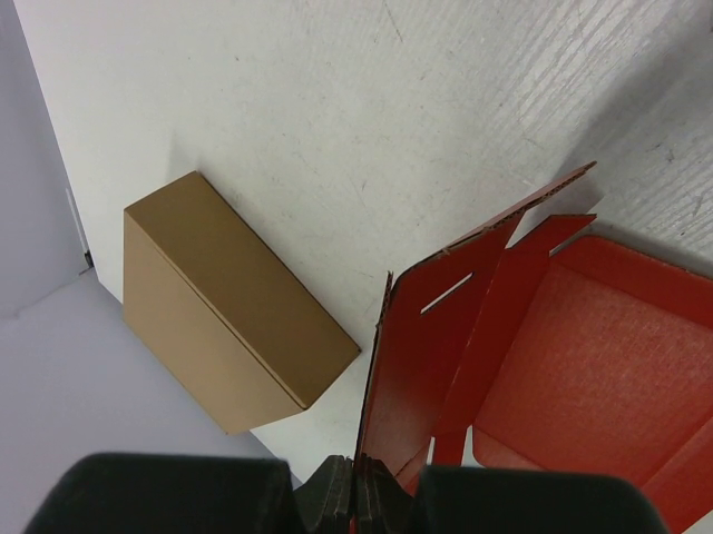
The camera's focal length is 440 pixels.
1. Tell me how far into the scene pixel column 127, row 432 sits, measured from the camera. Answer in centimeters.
67.3
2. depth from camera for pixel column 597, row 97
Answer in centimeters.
13.6
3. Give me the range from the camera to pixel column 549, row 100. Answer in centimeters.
14.5
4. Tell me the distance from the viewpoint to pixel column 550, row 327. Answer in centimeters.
18.8
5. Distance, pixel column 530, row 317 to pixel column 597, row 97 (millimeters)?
94
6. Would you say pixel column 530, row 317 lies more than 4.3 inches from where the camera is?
Yes.
